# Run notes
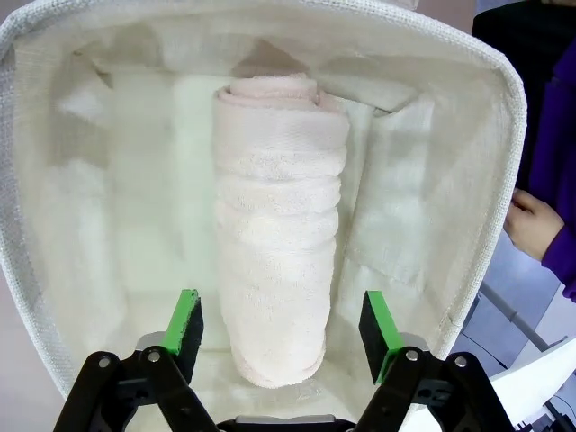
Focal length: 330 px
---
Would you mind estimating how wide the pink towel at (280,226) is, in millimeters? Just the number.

70

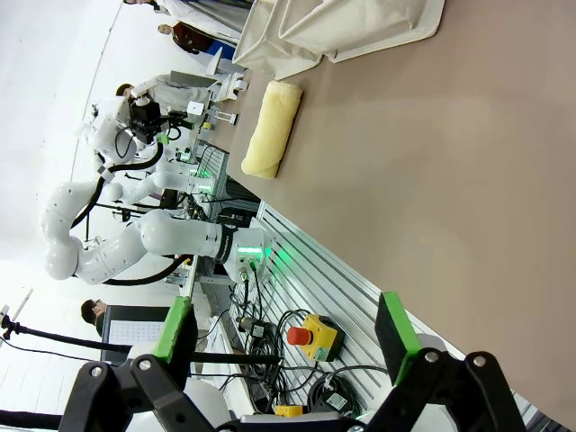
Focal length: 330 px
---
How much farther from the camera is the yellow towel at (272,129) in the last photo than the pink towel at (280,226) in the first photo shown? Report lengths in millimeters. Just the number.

487

